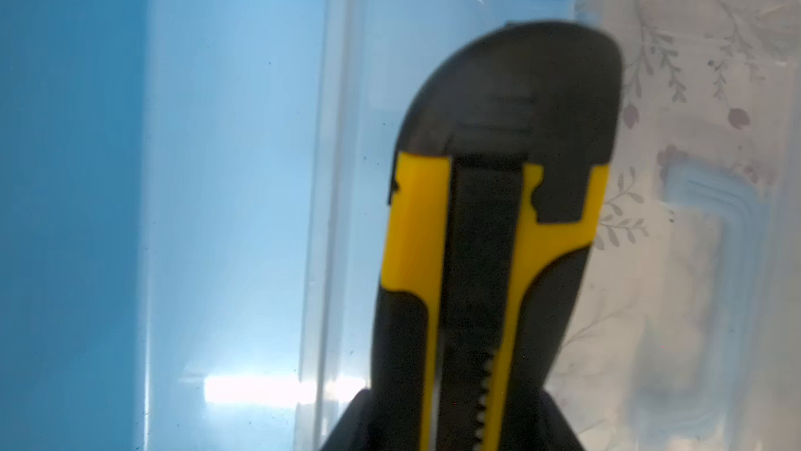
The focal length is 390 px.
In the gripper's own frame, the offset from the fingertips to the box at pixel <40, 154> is 0.119 m left, 0.046 m up and 0.045 m forward.
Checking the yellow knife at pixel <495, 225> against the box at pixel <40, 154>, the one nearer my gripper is the yellow knife.
